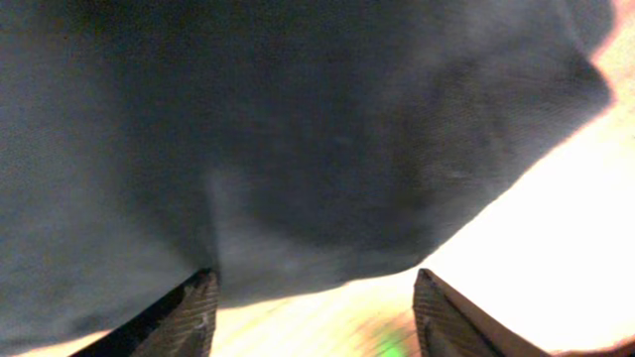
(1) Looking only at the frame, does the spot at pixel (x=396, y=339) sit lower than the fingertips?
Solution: yes
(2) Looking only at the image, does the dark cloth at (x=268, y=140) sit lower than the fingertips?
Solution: no
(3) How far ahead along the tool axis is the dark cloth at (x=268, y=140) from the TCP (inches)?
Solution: 0.5
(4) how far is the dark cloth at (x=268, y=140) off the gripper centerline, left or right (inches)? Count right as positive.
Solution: -0.5
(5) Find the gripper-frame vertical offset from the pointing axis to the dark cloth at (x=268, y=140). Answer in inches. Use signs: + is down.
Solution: -1.7
